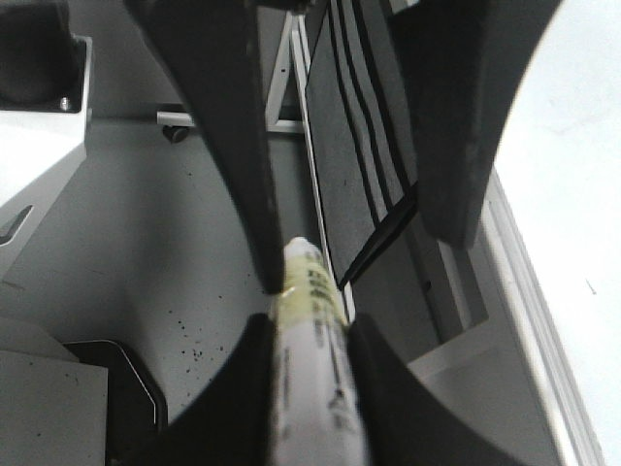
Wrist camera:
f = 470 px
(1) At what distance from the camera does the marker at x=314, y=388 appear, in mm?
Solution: 80 millimeters
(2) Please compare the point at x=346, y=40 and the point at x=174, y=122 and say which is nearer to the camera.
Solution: The point at x=346, y=40
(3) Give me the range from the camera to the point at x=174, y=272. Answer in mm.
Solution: 1175 millimeters
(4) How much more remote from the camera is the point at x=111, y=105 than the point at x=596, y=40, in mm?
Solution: 936 millimeters
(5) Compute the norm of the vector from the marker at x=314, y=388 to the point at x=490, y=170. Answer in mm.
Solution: 76 millimeters
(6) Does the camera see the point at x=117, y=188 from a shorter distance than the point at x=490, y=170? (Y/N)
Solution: N
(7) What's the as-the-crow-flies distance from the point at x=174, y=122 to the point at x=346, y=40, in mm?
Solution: 780 millimeters
